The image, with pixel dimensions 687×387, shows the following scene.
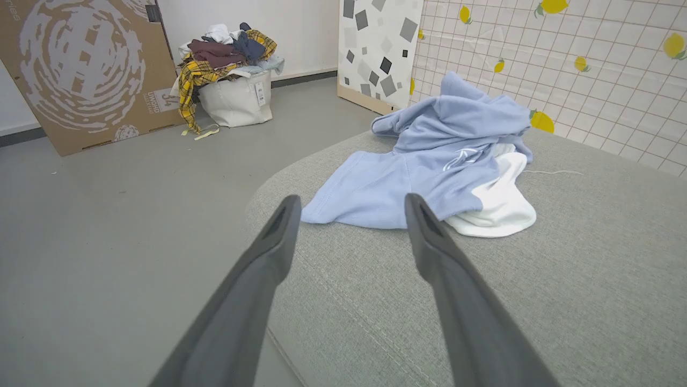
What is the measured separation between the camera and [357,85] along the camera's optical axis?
1499 millimetres

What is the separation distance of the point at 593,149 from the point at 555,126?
56.5cm

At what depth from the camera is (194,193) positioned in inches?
36.27

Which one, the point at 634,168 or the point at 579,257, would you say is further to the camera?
the point at 634,168

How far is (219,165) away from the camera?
1.067m

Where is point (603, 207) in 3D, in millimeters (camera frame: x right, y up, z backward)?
(286, -26, -275)

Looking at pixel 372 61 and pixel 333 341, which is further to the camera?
pixel 372 61

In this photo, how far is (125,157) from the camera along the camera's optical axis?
1.124m

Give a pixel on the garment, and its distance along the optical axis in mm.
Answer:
(429, 162), 297 mm

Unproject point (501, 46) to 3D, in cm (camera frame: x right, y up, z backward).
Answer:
(55.0, 47.7, -88.9)

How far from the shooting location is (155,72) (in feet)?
3.675

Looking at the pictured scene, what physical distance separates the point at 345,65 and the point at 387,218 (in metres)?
1.432

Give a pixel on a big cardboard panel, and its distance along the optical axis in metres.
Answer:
(80, 70), 0.952 metres

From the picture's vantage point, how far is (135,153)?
115.5 cm

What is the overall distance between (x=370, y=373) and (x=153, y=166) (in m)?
1.199

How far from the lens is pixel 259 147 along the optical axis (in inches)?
47.15

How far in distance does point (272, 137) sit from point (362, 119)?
1.607 ft

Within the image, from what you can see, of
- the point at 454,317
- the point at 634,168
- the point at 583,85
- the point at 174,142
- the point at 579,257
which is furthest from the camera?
the point at 174,142

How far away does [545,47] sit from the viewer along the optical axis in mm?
797
